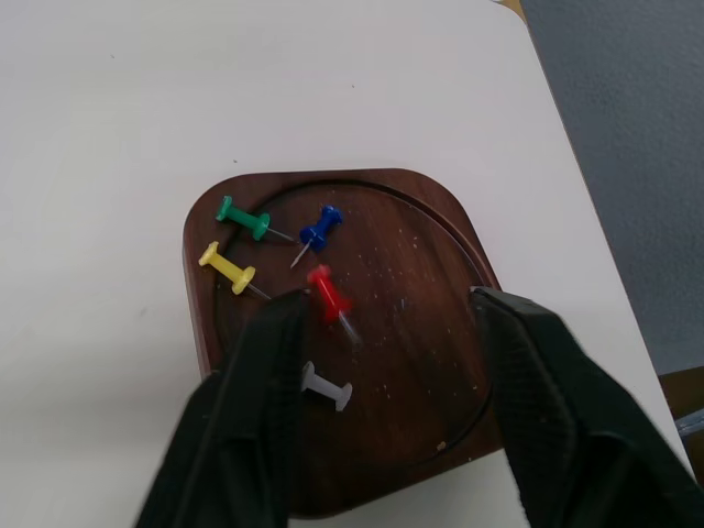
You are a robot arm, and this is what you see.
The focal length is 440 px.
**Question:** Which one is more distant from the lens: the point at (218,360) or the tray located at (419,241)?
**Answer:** the tray located at (419,241)

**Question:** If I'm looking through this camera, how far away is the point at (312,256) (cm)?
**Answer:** approximately 13.6 cm

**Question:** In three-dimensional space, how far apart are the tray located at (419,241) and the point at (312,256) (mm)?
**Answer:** approximately 41 mm

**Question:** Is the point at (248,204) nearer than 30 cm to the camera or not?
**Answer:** yep

